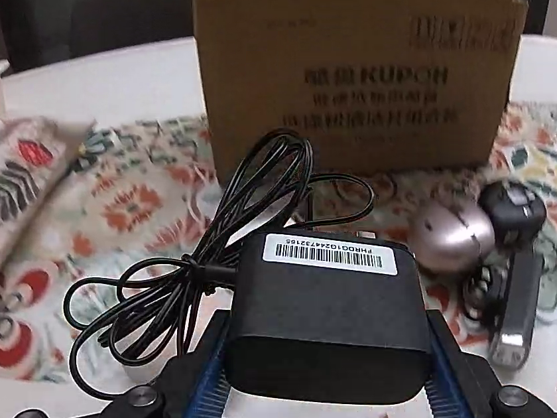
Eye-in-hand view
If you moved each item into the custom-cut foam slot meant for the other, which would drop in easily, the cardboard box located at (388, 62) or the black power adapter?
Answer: the black power adapter
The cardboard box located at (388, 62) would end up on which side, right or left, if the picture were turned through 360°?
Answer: right
